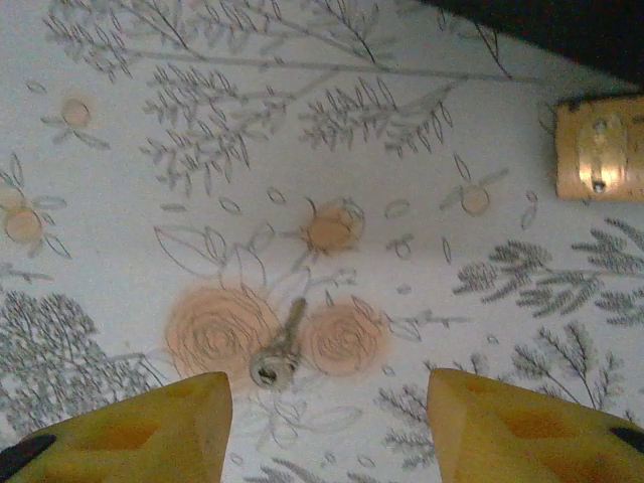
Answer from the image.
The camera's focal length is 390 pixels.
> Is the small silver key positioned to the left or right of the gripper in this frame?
Left.
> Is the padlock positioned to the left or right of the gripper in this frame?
Right.
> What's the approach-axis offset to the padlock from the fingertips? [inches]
~1.4 in.
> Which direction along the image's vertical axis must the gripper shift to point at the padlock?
Up.
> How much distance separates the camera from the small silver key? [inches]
~5.5 in.
